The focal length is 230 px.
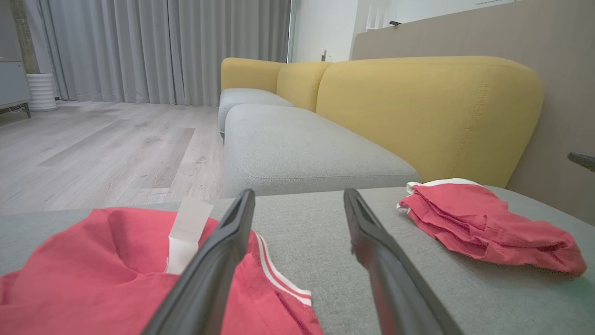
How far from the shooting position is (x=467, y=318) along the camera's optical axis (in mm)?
186

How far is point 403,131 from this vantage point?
800mm

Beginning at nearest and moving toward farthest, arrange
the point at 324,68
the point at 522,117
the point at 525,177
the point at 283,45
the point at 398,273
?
the point at 398,273, the point at 522,117, the point at 525,177, the point at 324,68, the point at 283,45

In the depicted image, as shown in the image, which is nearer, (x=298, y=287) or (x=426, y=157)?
(x=298, y=287)

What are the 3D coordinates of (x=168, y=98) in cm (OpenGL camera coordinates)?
(-176.9, 109.1, -305.7)

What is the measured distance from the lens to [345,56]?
1.775 m

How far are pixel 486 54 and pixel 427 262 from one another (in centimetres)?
99.0

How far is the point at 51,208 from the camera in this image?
83.7cm

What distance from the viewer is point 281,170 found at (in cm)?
54.8

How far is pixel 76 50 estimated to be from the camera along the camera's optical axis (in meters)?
2.535

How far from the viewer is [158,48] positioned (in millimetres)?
2795

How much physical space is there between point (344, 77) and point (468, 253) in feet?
3.830

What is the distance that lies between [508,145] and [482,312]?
67.8 cm

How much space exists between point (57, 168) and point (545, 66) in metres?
2.092

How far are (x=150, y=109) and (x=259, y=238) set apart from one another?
3101mm

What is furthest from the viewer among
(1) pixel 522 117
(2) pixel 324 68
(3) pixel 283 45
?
(3) pixel 283 45

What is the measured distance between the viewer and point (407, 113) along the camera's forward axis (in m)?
0.788

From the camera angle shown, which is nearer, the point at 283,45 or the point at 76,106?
the point at 76,106

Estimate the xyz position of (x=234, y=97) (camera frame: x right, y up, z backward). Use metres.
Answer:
(-0.501, 0.640, -1.781)

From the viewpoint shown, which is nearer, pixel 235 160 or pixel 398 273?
pixel 398 273

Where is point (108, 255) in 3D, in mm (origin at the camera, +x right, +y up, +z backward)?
(-143, -58, -166)

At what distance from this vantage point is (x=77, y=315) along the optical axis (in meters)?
0.124

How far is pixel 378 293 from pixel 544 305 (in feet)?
0.882
